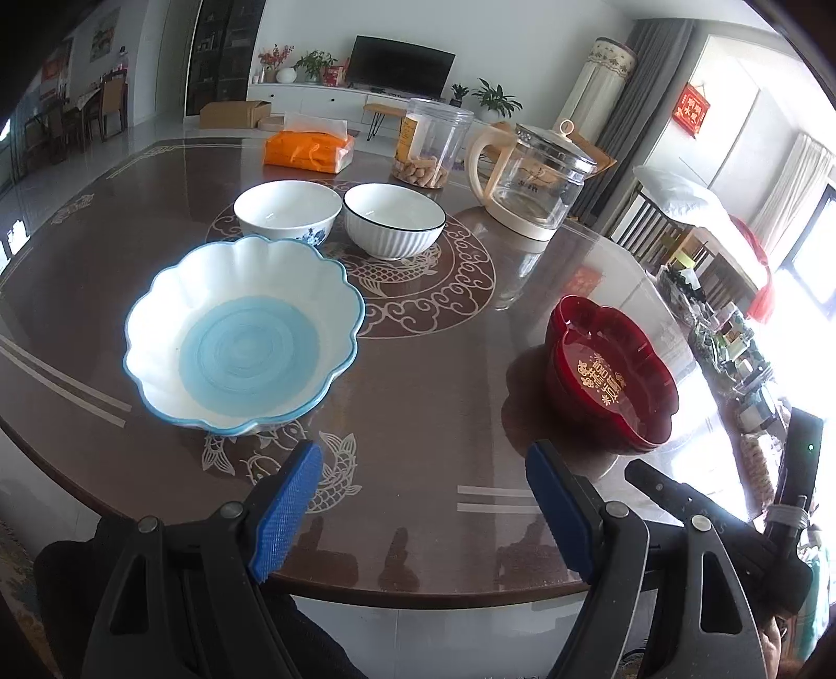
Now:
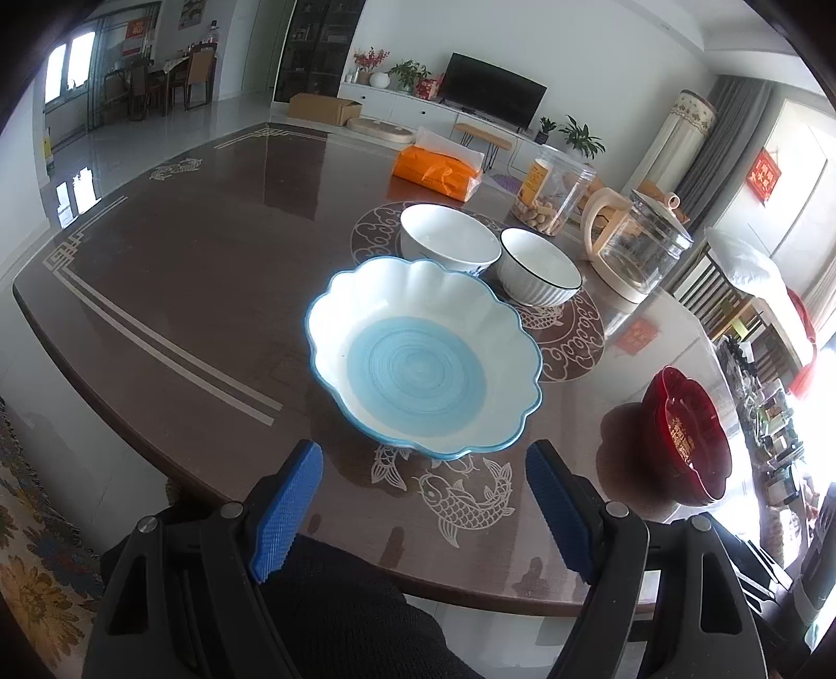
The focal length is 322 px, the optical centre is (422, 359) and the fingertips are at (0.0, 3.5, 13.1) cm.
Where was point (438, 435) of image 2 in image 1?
[259, 411]
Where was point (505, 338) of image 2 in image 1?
[332, 295]
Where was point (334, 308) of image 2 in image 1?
[159, 306]
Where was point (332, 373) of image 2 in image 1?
[158, 367]
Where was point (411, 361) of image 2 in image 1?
[239, 341]
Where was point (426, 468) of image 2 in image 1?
[254, 449]
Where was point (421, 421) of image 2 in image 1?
[244, 399]
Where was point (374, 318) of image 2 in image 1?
[208, 306]
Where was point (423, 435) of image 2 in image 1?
[245, 415]
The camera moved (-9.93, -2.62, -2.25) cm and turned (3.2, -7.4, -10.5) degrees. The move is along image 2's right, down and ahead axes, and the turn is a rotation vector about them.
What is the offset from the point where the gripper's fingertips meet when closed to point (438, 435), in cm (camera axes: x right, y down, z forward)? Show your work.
In image 1: (259, 411)
Lens distortion: too large to triangulate
Estimated depth ≈ 22.6 cm
Right of the camera ≈ 1.1 cm
Down from the camera ≈ 5.5 cm
From the fingertips = (right, down, depth) - fingertips = (1.1, 5.5, 22.6) - (0.0, 3.5, 13.1) = (1.1, 2.0, 9.5) cm
Between the fingers? no
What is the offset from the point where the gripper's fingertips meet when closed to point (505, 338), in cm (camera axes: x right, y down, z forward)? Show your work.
In image 1: (332, 295)
Lens distortion: small
Corrected for the turn = (332, 295) rotated by (-3.2, 7.4, 10.5) degrees = (387, 304)
Parallax in x = 387 - 505 = -118 px
Pixels from centre = 387 - 422 = -35 px
Depth = (focal length * move right - pixels from centre * move ahead) / parallax = (322 * (-9.93) - (-35) * (-2.25)) / (-118) = (-3197.46 - 78.75) / (-118) = -3276.21 / (-118) = 27.8 cm
Right of the camera ≈ 7.3 cm
Down from the camera ≈ -1.9 cm
From the fingertips = (right, down, depth) - fingertips = (7.3, -1.9, 27.8) - (0.0, 3.5, 13.1) = (7.3, -5.4, 14.7) cm
Between the fingers? no
